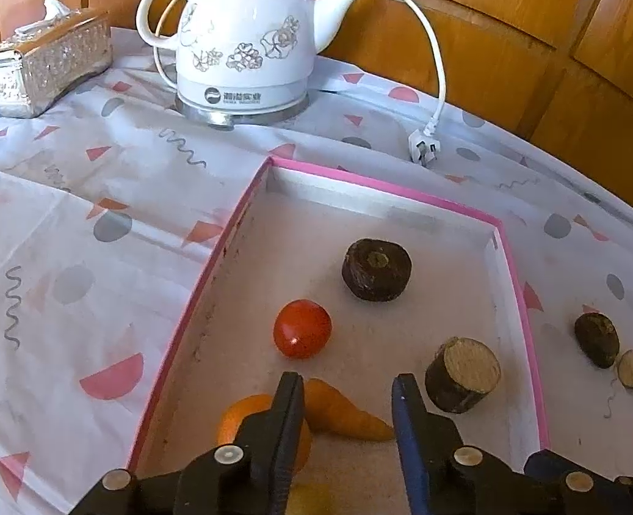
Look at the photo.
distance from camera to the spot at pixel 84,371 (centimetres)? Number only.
16.6
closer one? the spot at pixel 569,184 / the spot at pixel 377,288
spot at pixel 377,288
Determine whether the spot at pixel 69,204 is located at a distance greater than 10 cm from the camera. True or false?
true
